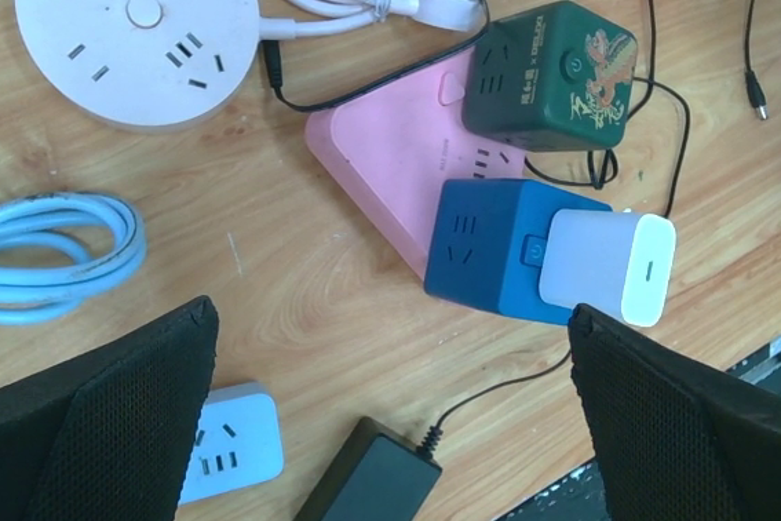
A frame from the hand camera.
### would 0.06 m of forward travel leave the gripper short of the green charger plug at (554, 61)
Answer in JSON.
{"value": true}

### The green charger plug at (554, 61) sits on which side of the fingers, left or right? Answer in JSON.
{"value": "right"}

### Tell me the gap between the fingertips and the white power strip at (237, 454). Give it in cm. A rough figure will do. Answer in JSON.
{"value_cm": 17}

